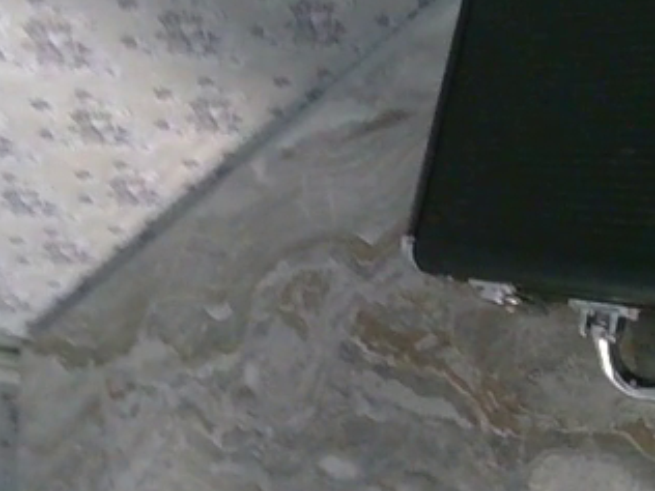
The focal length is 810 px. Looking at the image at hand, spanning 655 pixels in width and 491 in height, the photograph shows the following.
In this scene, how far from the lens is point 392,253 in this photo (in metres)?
0.500

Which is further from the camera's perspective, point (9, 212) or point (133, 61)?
point (9, 212)

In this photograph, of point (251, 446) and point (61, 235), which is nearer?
point (251, 446)

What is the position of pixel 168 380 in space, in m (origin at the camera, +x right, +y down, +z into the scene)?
(-0.126, 0.108, 0.647)

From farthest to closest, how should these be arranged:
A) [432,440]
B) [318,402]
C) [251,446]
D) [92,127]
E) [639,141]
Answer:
[92,127] → [251,446] → [318,402] → [432,440] → [639,141]

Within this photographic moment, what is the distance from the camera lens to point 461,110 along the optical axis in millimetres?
398

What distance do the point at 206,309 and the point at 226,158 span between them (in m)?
0.129

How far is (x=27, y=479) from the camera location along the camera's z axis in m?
0.780

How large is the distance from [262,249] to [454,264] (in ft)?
0.801

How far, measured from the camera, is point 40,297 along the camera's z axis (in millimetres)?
827

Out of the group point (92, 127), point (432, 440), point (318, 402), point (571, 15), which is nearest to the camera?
point (571, 15)

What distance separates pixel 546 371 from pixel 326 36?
295 mm

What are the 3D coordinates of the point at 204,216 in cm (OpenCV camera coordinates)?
(-10.0, -2.3, 67.0)

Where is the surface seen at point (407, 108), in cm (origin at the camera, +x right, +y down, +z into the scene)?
(5.2, -8.8, 52.4)

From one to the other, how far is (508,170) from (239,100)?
11.89 inches

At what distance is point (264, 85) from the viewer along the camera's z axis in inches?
24.01

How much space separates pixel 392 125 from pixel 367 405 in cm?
18.1

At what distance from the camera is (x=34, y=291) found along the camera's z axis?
817 millimetres

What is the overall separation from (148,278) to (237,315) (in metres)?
0.142

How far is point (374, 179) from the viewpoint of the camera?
530 mm

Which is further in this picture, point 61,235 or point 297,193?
point 61,235

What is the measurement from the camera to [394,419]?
0.464 metres

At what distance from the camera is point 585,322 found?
0.356 meters
